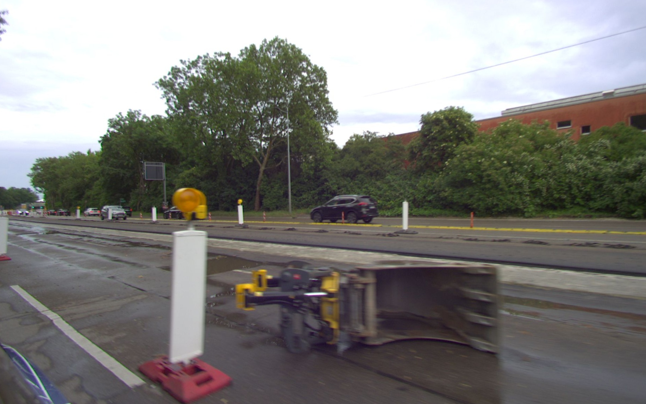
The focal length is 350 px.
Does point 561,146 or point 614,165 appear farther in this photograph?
point 561,146

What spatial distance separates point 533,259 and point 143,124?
201 ft

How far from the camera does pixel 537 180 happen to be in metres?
20.8

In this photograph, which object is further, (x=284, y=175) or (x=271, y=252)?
(x=284, y=175)

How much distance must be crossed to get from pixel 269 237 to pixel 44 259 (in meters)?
7.59

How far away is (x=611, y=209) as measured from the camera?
18.8 m

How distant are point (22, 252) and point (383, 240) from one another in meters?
13.6

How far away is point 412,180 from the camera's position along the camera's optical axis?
30.5 metres

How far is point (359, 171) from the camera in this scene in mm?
32068

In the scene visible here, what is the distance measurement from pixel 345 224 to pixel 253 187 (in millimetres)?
21035

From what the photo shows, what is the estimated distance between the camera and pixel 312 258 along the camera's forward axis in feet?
32.3

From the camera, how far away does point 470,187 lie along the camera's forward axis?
22668 millimetres

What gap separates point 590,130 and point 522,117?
15.1 feet

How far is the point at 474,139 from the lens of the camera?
2360 cm

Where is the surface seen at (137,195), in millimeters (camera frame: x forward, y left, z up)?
(61309, 32914, 1150)

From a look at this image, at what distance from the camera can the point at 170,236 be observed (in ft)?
58.1

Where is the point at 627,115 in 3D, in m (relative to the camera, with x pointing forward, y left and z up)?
(24.25, -20.49, 5.70)

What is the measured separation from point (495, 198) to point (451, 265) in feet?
49.8

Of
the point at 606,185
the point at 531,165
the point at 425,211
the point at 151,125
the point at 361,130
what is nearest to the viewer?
the point at 606,185

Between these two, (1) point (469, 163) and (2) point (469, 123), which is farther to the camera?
(2) point (469, 123)

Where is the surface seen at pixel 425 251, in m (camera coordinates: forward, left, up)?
(9.55, -2.75, -1.30)

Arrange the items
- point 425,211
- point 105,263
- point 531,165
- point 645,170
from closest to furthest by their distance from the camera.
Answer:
point 105,263, point 645,170, point 531,165, point 425,211

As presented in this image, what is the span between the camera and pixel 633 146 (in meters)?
19.6
